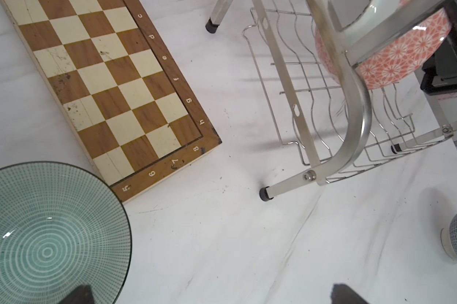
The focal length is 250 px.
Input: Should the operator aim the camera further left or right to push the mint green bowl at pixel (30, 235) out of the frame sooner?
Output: right
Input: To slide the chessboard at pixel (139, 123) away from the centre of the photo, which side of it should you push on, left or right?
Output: right
